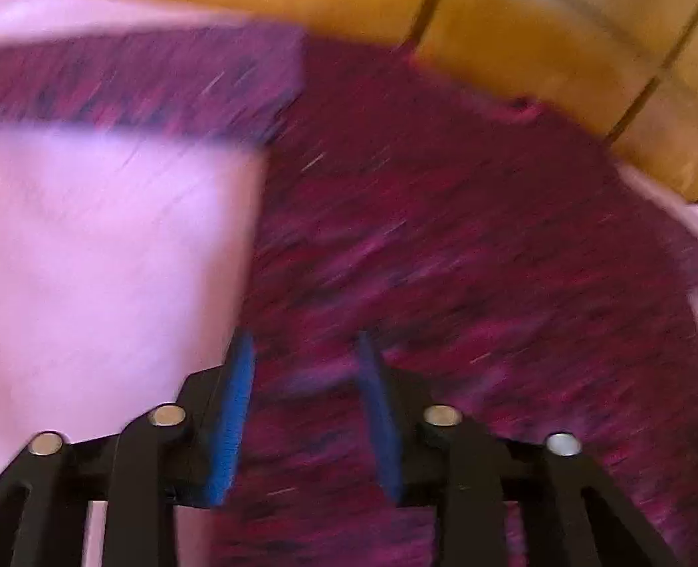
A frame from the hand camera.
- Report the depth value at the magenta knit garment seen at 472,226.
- ~0.225 meters
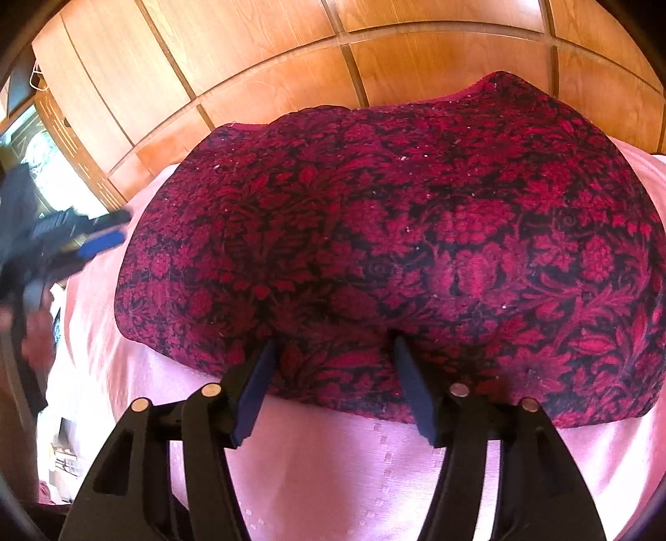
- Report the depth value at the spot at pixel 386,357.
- ~0.111 meters
